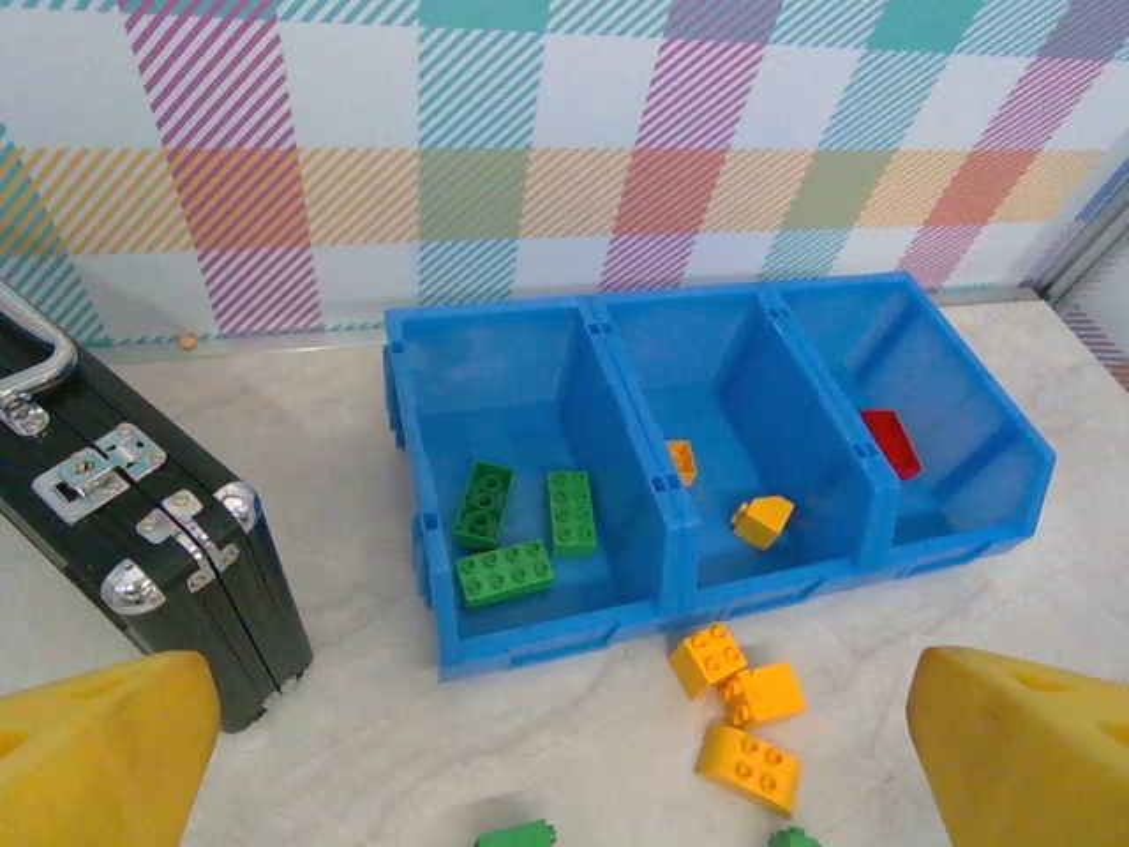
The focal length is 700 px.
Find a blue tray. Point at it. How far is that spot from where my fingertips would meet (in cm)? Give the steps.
Where the fingertips would meet: pixel (560, 688), depth ≈ 9.3 cm
Blue tray: pixel (762, 374), depth ≈ 56.4 cm
Ahead = object depth - fingertip depth = 56.4 - 9.3 = 47.1 cm
Right of the fingertips ≈ 16.9 cm
Down from the fingertips ≈ -7.7 cm
Distance = √(ahead² + right² + down²) = √(47.1² + 16.9² + (-7.7)²) = 50.6 cm
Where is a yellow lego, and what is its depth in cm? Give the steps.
Location: (747, 766)
Edges: (705, 744), (796, 790)
Span in pixels = √((796 - 705)² + (790 - 744)²) = 102 px
Actual span ≈ 6.0 cm
Distance from the camera = focal length × actual span / span in pixels = 700 × 6.0 / 102 = 41.2 cm
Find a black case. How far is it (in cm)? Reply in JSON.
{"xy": [150, 528], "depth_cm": 25.8}
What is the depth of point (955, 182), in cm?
69.1
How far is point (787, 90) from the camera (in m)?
0.561
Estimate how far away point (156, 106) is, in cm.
45.2
